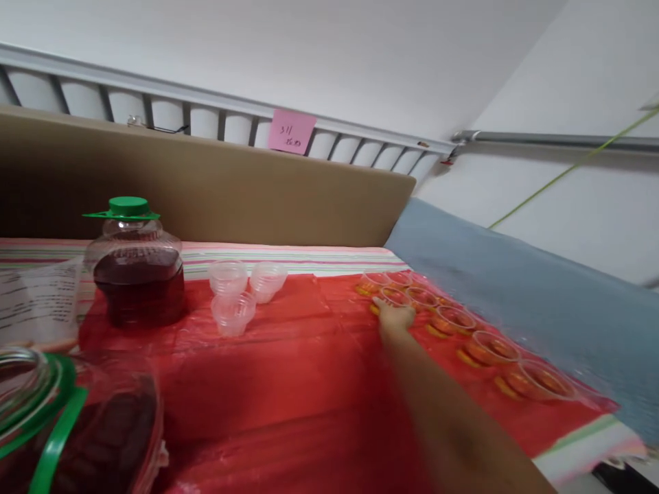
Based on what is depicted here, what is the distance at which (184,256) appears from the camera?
514 millimetres

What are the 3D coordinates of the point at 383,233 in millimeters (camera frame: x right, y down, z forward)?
(208, -73, 959)

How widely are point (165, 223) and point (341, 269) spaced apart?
623mm

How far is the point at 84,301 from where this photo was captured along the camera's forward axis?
28.5cm

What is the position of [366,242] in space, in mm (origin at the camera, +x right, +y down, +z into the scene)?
(142, -22, 961)

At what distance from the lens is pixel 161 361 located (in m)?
0.271

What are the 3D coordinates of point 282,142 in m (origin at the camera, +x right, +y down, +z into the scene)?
(-0.154, -0.458, 0.689)

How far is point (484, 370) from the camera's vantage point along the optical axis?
495 millimetres

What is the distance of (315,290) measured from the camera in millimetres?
542

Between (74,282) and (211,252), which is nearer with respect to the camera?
(74,282)

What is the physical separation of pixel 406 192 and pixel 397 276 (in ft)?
1.455

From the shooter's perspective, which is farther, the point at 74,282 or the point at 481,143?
the point at 481,143

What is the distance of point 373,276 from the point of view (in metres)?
0.607

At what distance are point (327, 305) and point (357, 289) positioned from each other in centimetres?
12.2

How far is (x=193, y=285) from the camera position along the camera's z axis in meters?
0.429

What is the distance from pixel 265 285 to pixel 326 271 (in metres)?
0.247

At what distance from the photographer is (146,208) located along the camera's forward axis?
0.733 feet

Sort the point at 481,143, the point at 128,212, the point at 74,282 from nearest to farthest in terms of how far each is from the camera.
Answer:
the point at 128,212
the point at 74,282
the point at 481,143

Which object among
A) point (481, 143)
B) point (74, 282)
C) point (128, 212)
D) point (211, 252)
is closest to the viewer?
point (128, 212)

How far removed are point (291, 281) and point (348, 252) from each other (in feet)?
1.205

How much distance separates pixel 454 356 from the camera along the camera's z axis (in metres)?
0.503

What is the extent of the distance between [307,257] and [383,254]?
0.329 m

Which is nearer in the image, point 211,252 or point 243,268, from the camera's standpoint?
point 243,268
